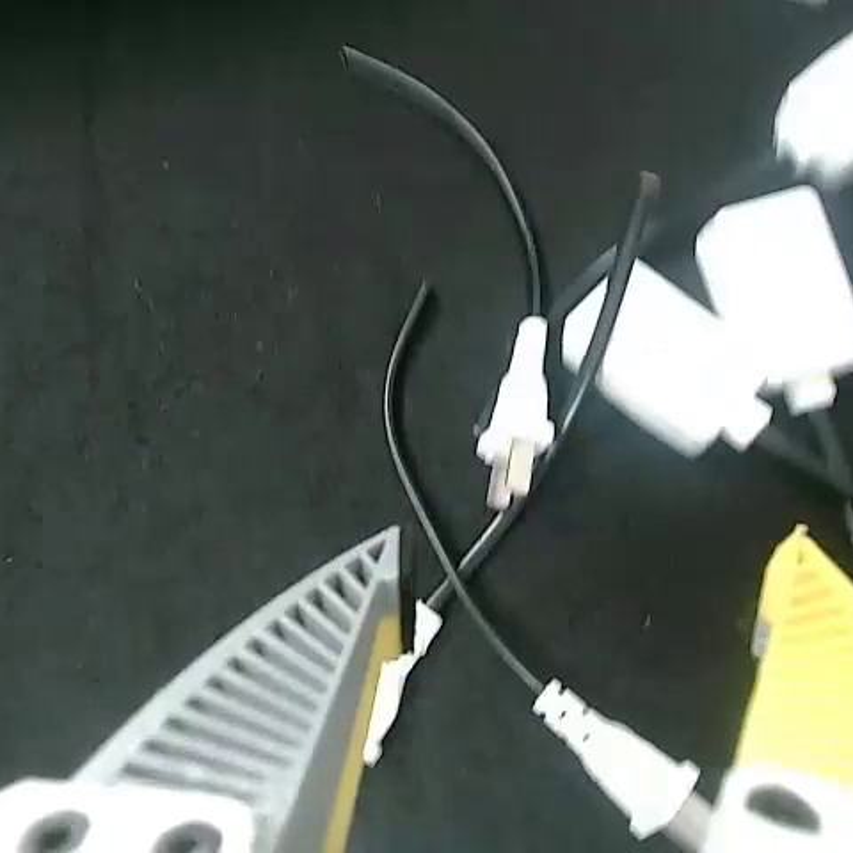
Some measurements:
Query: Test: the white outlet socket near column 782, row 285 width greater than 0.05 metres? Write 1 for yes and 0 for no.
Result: 0
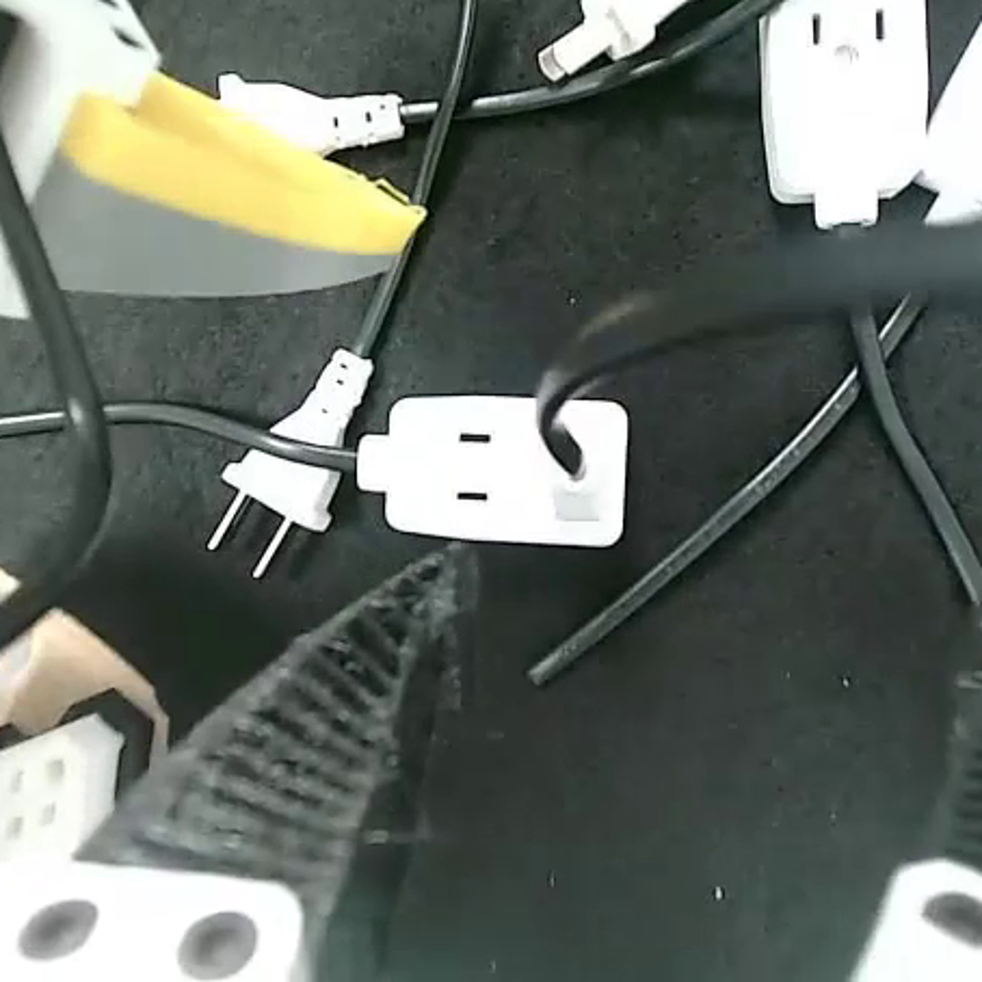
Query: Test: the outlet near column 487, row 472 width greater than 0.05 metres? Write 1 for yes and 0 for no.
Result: 0
